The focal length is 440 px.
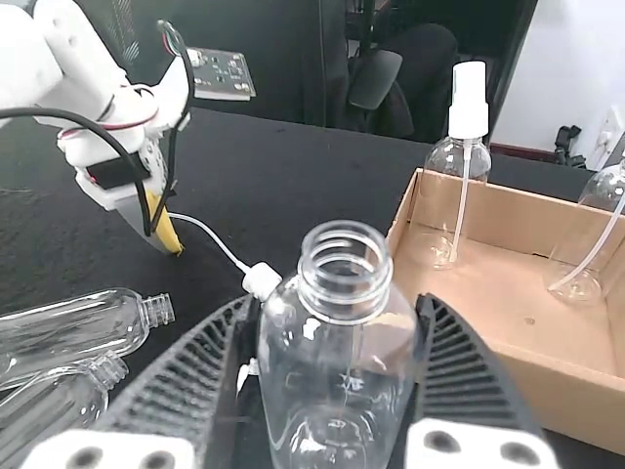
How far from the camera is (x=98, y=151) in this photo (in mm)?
259

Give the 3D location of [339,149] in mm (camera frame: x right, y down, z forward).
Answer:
(34, -83, 463)

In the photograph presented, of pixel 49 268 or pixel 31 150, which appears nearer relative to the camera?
pixel 49 268

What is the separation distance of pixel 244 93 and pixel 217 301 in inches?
5.65

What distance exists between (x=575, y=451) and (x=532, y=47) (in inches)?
59.20

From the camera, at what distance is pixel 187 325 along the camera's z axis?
11.77 inches

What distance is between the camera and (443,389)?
8.8 cm

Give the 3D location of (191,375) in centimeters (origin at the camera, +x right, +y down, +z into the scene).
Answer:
(-2.4, 3.1, 9.3)

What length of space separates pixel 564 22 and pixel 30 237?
154.2 centimetres

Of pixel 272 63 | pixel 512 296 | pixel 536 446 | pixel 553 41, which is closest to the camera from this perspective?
pixel 536 446

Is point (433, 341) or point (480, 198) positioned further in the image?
point (480, 198)

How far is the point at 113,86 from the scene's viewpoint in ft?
0.832

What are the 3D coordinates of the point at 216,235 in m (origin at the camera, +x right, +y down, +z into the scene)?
(-0.074, 0.006, 0.362)

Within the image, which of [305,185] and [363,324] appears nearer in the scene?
[363,324]

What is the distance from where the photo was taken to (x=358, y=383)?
102 millimetres

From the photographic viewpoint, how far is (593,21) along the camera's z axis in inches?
50.76

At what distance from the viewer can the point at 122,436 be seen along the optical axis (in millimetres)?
75

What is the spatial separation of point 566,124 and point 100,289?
5.250 feet

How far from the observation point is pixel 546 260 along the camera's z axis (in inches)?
13.77

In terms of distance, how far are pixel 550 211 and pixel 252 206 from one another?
0.237 meters

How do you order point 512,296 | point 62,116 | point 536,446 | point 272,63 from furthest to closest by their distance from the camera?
point 272,63 → point 512,296 → point 62,116 → point 536,446

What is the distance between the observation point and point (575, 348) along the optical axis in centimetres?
28.9

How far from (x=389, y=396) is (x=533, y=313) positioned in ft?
0.815
